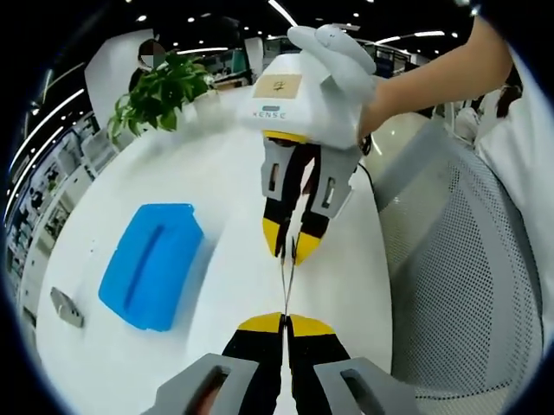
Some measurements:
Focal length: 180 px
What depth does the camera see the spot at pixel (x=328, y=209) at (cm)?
Approximately 15.0 cm.
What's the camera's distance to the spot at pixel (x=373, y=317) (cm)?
16.5 cm.
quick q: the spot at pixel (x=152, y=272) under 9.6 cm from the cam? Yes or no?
No.
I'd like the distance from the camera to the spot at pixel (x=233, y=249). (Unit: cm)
Approximately 23.0 cm.
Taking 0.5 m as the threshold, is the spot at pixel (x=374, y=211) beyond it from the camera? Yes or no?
No.
